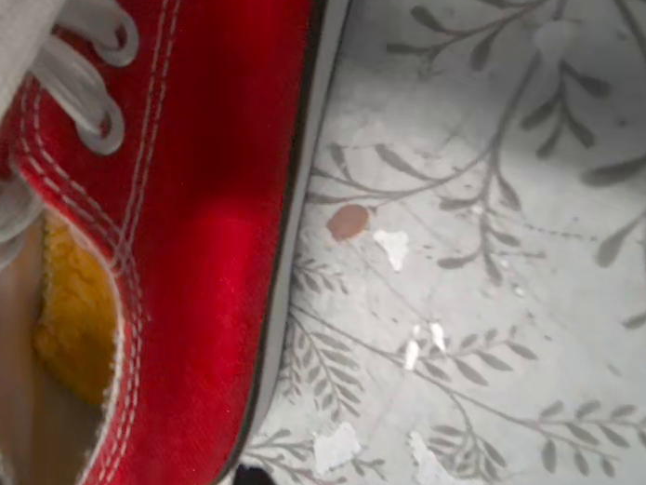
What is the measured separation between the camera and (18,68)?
82 millimetres

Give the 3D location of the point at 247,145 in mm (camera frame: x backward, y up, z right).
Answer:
(-123, 17, -15)

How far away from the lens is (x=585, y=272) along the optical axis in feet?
0.513

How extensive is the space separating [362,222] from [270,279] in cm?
3.2

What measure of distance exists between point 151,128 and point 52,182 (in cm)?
2.1

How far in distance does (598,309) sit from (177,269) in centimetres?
9.0

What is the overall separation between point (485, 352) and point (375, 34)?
7.3 cm

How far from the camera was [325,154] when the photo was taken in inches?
6.24

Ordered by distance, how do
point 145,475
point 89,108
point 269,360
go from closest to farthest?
point 89,108
point 145,475
point 269,360

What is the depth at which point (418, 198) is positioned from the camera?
0.158 m

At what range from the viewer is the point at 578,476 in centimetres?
17.4

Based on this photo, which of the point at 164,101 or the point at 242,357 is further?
the point at 242,357

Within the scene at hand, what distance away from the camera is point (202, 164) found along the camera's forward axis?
11.8 centimetres

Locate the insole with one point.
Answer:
(73,316)

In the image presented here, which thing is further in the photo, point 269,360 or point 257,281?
point 269,360

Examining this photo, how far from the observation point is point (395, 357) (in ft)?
0.570

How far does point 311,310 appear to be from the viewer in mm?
175

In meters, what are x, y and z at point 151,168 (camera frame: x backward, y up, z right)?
(-0.106, 0.012, -0.030)
